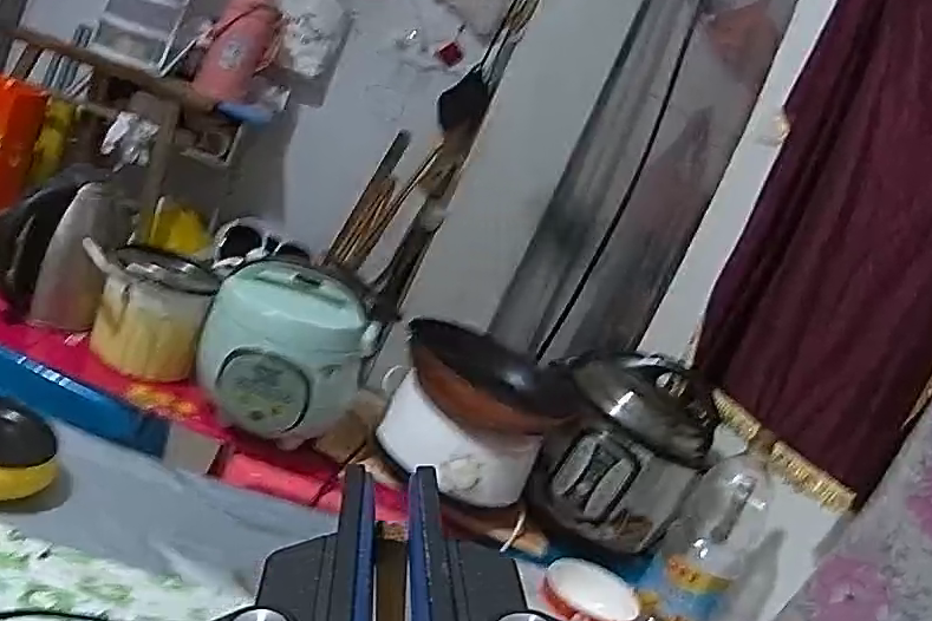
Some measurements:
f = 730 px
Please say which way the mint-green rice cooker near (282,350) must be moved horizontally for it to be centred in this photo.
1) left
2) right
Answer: 2) right
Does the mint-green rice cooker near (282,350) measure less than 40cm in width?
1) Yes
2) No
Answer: 1) Yes
